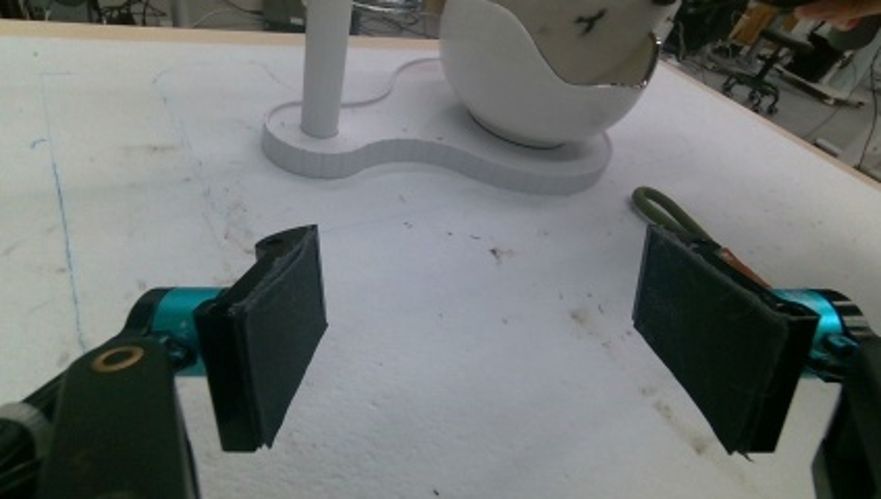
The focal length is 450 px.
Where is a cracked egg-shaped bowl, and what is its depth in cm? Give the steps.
Location: (543, 109)
Edge pixels: (443, 62), (640, 95)
Size in pixels = sqrt((640 - 443)**2 + (95 - 62)**2) = 200 px
Physical size ~ 11.9 cm
Depth = focal length * physical size / size in pixels = 450 * 11.9 / 200 = 26.8 cm
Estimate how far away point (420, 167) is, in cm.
27.1
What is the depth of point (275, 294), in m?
0.080
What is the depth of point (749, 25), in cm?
335.5
